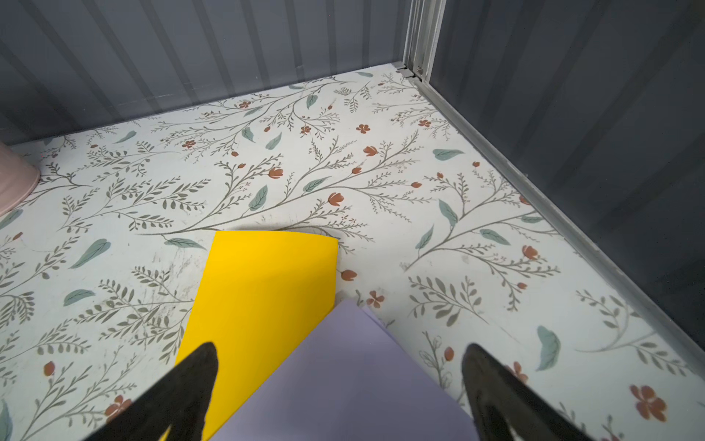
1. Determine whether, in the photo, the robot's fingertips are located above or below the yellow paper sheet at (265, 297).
The robot's fingertips appear below the yellow paper sheet at (265, 297) in the photo.
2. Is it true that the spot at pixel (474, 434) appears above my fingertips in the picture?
No.
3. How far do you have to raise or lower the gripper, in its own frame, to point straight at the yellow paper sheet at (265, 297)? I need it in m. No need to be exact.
It's 0.04 m down in the gripper's frame.
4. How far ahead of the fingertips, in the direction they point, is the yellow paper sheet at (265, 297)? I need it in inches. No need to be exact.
Roughly 3 in.
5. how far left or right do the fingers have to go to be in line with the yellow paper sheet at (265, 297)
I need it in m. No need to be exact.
Estimate: 0.06 m left.
